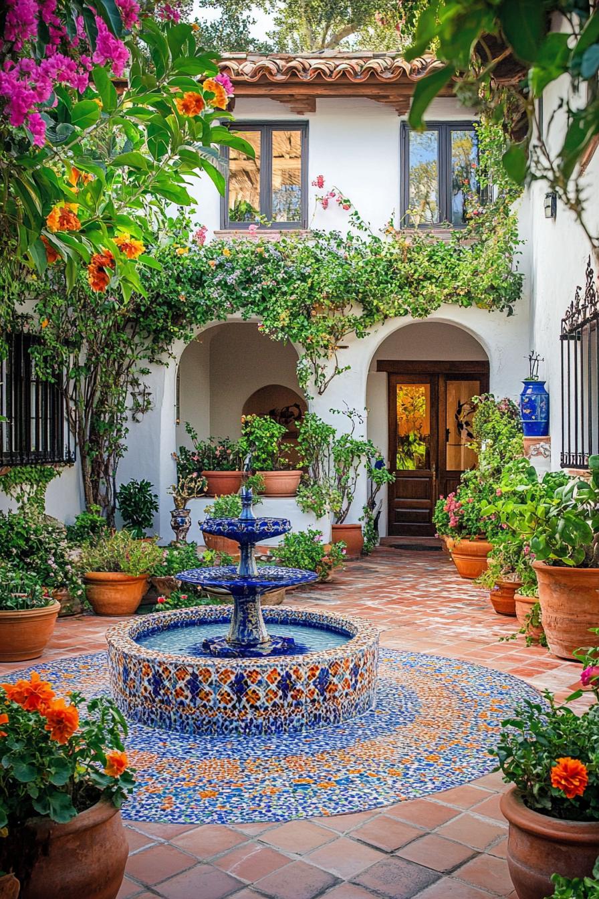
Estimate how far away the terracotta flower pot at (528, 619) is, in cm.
693.4
